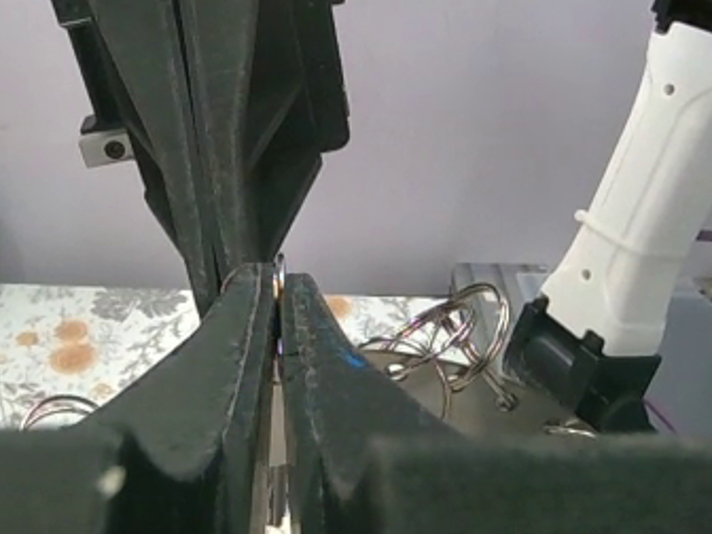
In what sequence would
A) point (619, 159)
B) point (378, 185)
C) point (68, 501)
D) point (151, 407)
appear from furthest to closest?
point (378, 185), point (619, 159), point (151, 407), point (68, 501)

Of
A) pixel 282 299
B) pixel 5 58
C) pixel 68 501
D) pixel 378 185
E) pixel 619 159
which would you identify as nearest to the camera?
pixel 68 501

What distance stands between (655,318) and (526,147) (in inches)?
12.37

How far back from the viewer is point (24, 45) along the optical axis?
28.39 inches

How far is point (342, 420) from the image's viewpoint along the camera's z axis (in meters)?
0.08

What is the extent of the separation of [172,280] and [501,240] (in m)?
0.34

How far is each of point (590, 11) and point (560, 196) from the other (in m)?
0.18

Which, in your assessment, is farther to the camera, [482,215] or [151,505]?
[482,215]

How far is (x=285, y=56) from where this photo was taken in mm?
214

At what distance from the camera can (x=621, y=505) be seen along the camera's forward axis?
0.03 m

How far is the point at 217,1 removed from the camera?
180mm

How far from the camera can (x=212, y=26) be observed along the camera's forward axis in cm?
18.0

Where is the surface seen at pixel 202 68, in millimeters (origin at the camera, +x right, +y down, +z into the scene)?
(-34, -44, 180)

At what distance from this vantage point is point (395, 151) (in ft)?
2.61

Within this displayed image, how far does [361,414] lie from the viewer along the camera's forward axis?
0.08 meters

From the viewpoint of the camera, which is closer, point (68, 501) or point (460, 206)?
point (68, 501)

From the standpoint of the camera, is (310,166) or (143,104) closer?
(143,104)

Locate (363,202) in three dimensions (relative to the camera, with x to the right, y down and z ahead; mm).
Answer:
(7, -65, 823)

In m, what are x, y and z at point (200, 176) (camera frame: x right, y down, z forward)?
(-0.035, -0.020, 0.182)

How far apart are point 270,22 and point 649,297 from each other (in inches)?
14.57

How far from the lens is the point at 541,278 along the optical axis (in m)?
0.86

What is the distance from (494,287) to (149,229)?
343 millimetres

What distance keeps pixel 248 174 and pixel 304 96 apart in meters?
0.04
